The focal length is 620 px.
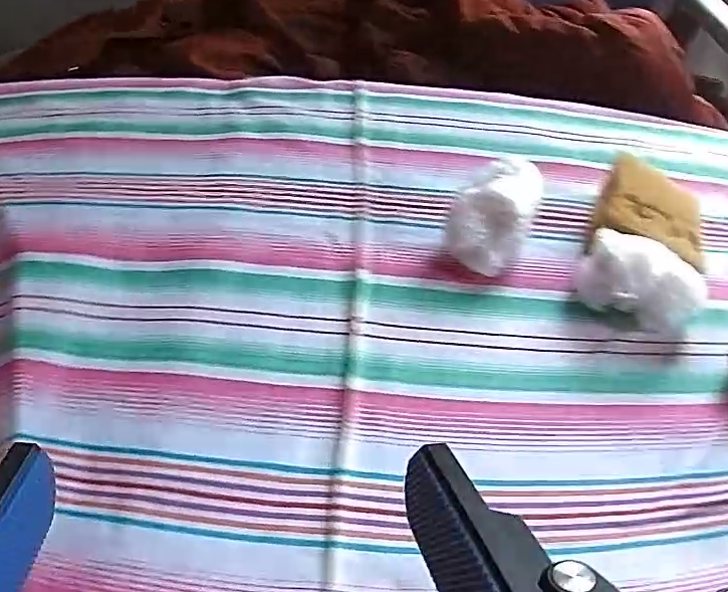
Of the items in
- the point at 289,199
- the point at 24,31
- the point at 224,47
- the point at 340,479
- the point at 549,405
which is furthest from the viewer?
the point at 24,31

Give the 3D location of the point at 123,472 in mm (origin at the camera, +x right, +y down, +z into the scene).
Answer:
(-95, 72, 228)

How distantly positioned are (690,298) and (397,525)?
19.4 cm

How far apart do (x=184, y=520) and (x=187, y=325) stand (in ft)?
0.319

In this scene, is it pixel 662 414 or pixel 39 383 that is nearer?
pixel 39 383

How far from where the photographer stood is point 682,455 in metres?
0.261

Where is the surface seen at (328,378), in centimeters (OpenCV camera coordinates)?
(-1.5, 3.6, 27.0)

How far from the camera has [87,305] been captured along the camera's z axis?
11.21 inches

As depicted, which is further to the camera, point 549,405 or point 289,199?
point 289,199

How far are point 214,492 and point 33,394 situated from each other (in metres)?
0.098

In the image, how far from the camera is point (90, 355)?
0.873 ft

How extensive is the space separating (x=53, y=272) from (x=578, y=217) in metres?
0.305

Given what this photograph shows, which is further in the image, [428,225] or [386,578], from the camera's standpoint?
[428,225]

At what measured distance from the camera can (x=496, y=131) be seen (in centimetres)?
41.3

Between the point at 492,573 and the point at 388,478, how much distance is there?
0.164 meters

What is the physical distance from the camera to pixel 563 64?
51.6 centimetres

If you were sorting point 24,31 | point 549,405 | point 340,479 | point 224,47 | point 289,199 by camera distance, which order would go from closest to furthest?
point 340,479 → point 549,405 → point 289,199 → point 224,47 → point 24,31

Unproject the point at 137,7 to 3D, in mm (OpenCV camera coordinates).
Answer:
(-248, -335, 620)

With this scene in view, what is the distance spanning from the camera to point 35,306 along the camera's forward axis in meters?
0.280

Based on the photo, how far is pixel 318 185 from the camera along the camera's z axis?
35.7 cm

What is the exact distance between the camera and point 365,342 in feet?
0.936

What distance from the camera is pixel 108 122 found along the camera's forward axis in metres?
0.391

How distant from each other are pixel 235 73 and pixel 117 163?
0.283 metres
